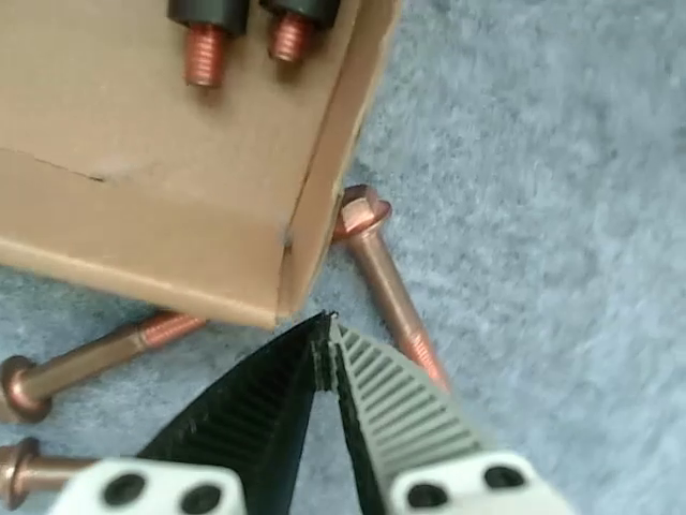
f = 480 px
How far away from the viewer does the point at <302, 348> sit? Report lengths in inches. 4.7 in
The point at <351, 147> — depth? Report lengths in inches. 3.5 in
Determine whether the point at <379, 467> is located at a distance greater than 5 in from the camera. nope
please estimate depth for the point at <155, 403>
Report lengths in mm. 152 mm
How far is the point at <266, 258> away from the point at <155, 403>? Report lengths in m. 0.072 m
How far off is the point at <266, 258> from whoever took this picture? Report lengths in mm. 114 mm
